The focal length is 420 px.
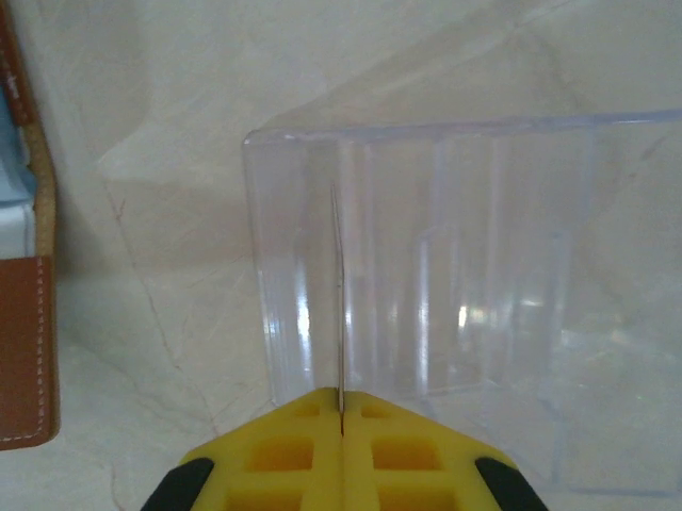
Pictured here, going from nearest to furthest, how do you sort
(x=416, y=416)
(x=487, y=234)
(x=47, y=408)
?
(x=416, y=416) < (x=47, y=408) < (x=487, y=234)

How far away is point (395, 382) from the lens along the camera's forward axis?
0.17m

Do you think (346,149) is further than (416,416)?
Yes

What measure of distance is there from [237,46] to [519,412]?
180mm

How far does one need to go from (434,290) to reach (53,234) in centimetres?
13.3

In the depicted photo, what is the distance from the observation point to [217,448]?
0.219ft

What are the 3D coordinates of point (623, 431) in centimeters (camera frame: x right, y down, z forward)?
(12.9, 7.8, 18.6)

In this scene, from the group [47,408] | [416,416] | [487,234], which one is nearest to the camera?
[416,416]

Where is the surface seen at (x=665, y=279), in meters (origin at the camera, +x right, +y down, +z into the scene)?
(0.133, 0.009, 0.167)

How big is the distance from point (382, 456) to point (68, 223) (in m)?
0.13

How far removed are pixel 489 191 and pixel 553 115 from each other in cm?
3.4

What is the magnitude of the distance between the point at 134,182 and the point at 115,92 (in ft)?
0.10

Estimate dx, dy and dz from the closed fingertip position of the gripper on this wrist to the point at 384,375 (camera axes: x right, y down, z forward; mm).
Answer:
(18, 13, 76)

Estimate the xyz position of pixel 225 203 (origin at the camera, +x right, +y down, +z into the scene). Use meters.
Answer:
(-0.039, -0.019, 0.146)

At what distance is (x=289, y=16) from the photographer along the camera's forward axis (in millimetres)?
132

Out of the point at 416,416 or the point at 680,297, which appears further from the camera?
the point at 680,297

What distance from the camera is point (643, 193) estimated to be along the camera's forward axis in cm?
15.7

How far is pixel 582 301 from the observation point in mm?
167

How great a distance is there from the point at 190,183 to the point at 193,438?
103 millimetres

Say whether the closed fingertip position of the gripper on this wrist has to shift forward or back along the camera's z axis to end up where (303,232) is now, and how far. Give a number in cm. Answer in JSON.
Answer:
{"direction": "forward", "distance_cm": 5.8}

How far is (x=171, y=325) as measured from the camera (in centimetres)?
15.6

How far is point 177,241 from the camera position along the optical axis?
148 mm

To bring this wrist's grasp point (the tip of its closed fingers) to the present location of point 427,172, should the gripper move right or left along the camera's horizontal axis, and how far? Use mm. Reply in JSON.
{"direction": "right", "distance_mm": 31}

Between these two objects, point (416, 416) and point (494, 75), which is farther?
point (494, 75)

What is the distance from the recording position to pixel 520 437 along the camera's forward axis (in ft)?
0.60

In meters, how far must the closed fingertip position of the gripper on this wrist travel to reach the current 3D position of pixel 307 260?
0.07

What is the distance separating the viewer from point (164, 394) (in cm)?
16.4
